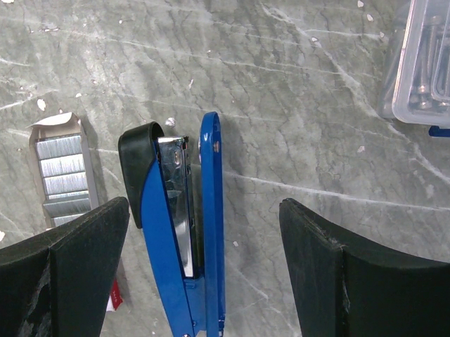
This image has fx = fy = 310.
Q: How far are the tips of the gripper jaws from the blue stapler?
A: Around 5.8 centimetres to the blue stapler.
